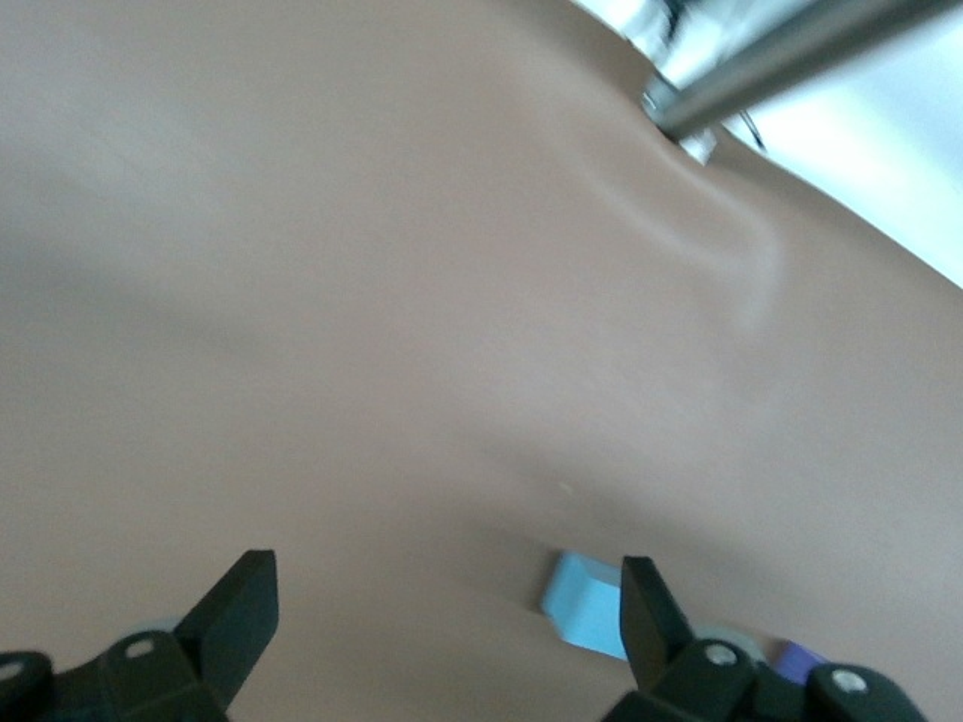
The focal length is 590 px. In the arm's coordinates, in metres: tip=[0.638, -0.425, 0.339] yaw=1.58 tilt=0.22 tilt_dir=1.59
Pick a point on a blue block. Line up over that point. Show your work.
Blue block: pixel (580, 602)
Going straight down, the gripper lands at: (387, 410)
Gap right in the picture ≈ 0.156 m
Gap up in the picture ≈ -0.170 m
Picture right, in the arm's axes = (cos(yaw), sin(yaw)) = (cos(1.58), sin(1.58)) = (-0.009, 1.000)
Picture up, in the arm's axes = (-sin(yaw), cos(yaw)) = (-1.000, -0.009)
Move = gap right · picture right + gap up · picture up = 0.156 · (-0.009, 1.000) + (-0.170) · (-1.000, -0.009) = (0.169, 0.158) m
New position = tip + move = (0.638, -0.425) + (0.169, 0.158) = (0.807, -0.267) m
Distance to move = √(0.169² + 0.158²) = 0.231 m
Already lined up (within 0.02 m)? 0.231 ≥ 0.02, so no
